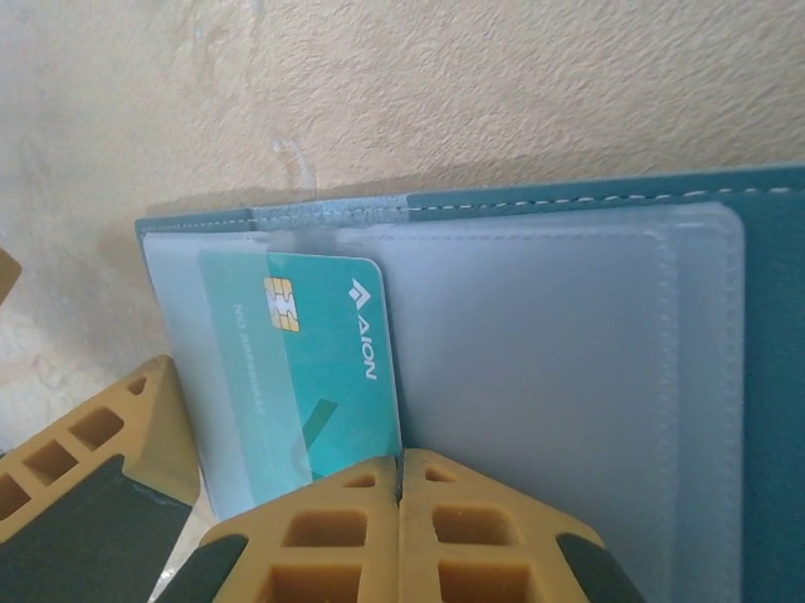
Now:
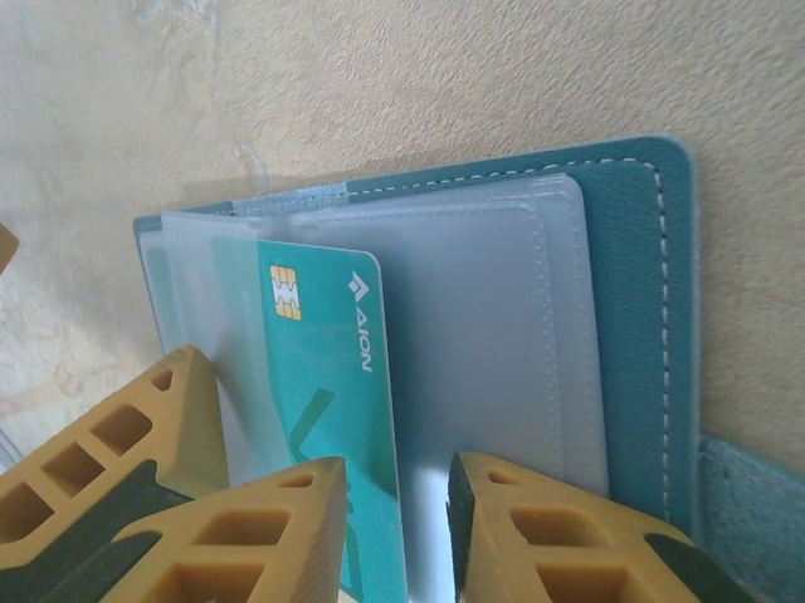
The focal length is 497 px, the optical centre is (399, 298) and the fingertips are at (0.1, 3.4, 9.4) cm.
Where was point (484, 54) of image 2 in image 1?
[635, 62]
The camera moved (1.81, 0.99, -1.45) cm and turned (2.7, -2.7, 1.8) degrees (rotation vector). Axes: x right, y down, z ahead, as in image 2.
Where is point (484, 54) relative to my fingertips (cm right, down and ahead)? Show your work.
Match in image 1: (635, 62)
Lens distortion: small
Corrected for the turn = (635, 62) rotated by (-2.7, 2.7, -1.8) degrees = (652, 77)
Parallax in x = 652 - 484 = 168 px
Pixels from centre = 652 - 399 = 253 px
Depth = (focal length * move right - pixels from centre * move ahead) / parallax = (497 * 1.81 - 253 * (-1.45)) / 168 = (899.57 - (-366.85)) / 168 = 1266.42 / 168 = 7.5 cm
Right of the camera = (x - centre x) * depth / focal length = (484 - 399) * 7.5 / 497 = 1.3 cm
Down from the camera = (y - centre y) * depth / focal length = (54 - 298) * 7.5 / 497 = -3.7 cm
From the fingertips = (right, down, depth) - fingertips = (1.3, -3.7, 7.5) - (0.1, 3.4, 9.4) = (1.2, -7.1, -1.9) cm
Would closing now pinch that exact spot? no
